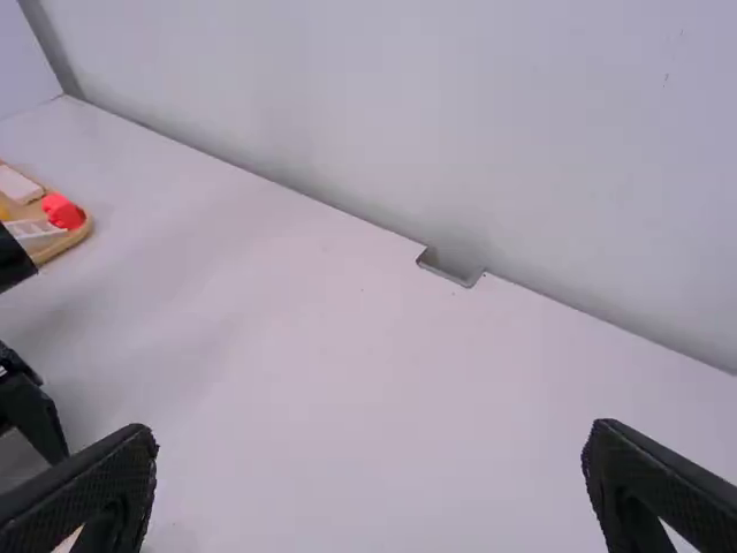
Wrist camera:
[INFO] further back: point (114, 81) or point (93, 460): point (114, 81)
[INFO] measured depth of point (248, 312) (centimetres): 42
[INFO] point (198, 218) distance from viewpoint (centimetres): 52
